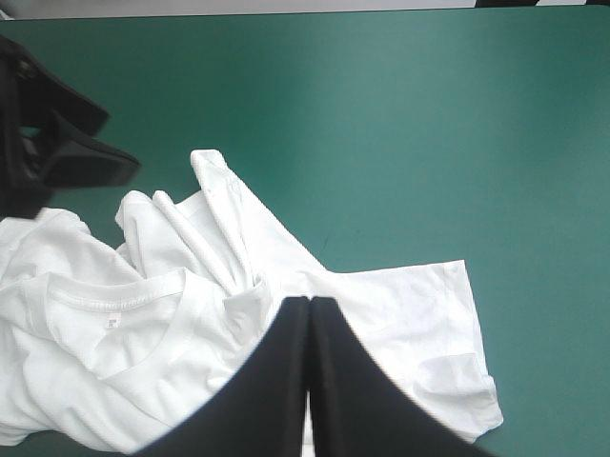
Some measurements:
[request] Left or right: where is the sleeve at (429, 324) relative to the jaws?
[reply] right
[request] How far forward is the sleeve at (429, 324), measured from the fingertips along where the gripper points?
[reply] 27.6 cm
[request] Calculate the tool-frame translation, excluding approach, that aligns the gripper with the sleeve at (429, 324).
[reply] right by 11.6 cm; down by 18.9 cm
